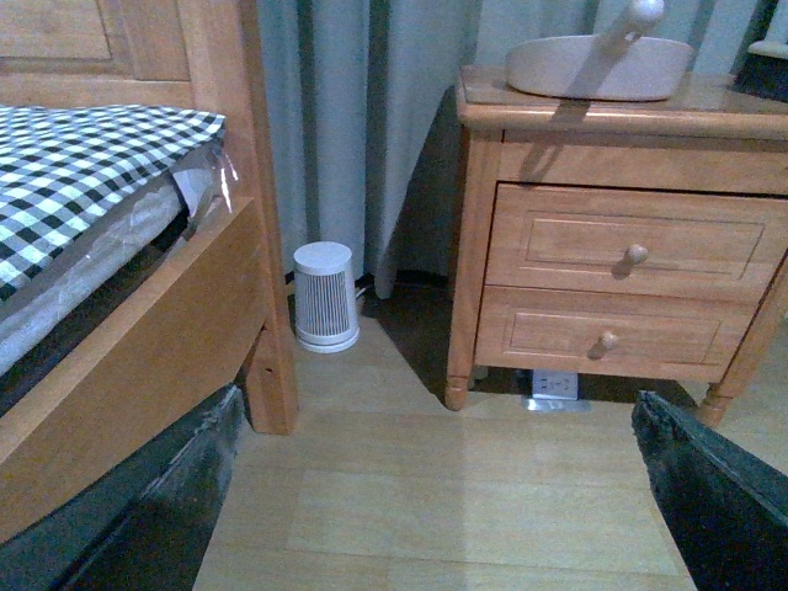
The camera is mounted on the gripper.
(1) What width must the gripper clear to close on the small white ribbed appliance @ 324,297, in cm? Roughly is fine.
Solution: About 12 cm, judging by the image.
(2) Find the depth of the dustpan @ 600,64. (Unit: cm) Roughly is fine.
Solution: 56 cm from the camera.
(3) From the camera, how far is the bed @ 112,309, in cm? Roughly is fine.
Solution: Estimated at 35 cm.
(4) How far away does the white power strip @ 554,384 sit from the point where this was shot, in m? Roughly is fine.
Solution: Roughly 0.88 m.
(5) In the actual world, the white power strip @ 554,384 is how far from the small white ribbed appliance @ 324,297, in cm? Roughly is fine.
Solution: Close to 45 cm.
